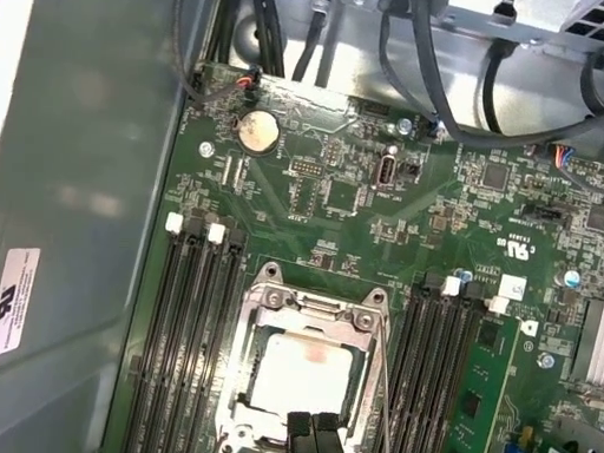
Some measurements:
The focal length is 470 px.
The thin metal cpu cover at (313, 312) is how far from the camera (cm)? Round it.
23 centimetres from the camera.
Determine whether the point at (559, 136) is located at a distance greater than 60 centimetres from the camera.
nope
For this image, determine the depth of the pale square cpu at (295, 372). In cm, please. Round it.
Somewhere near 23 centimetres.
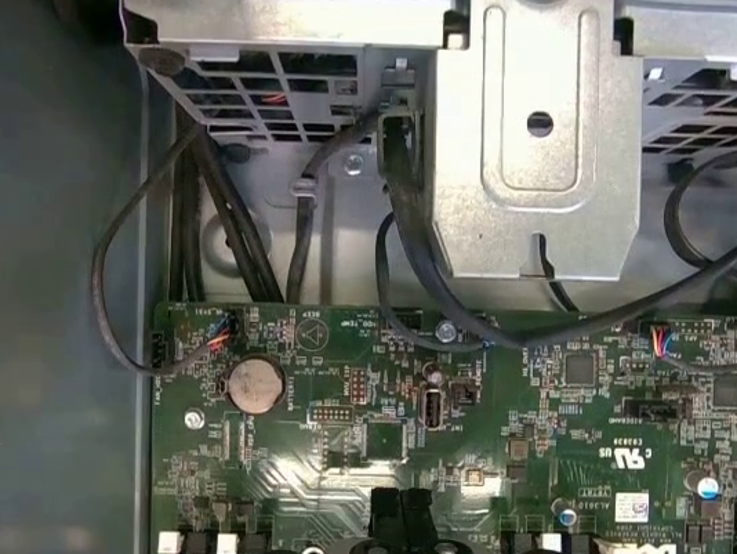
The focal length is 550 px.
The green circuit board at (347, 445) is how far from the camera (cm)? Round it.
21 centimetres from the camera.
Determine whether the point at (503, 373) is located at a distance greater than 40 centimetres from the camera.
nope
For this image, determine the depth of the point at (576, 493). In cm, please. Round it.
Somewhere near 21 centimetres.
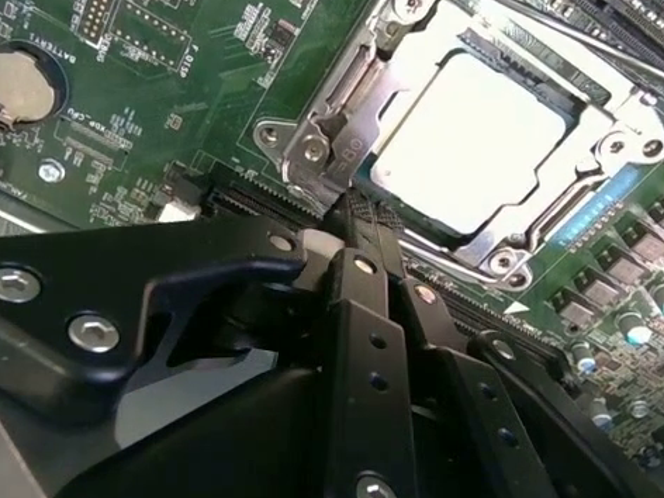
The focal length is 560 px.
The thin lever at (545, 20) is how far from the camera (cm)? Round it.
14 centimetres from the camera.
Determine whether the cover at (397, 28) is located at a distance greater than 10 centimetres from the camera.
yep
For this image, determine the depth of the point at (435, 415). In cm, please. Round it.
Somewhere near 9 centimetres.
